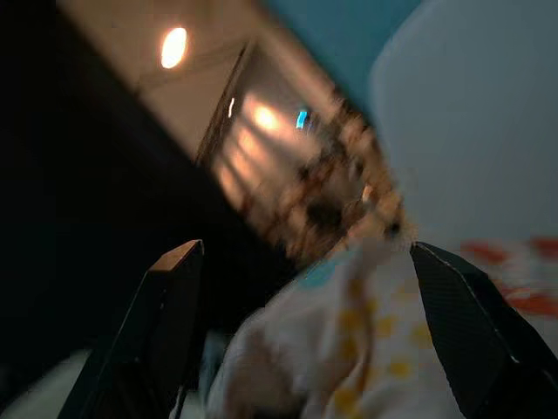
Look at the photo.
Question: Looking at this photo, what's the depth of pixel x=132, y=325, in cm? Round it. Spell it out.
Answer: Seven centimetres

Question: Looking at this photo, what's the depth of pixel x=442, y=267, in cm? Round it. Spell it out.
Answer: Nine centimetres

Question: Looking at this photo, what's the depth of pixel x=418, y=259, in cm? Round it. Spell it out.
Answer: Eleven centimetres

Question: Looking at this photo, what's the depth of pixel x=166, y=293, in cm? Round it. Spell it out.
Answer: Eight centimetres

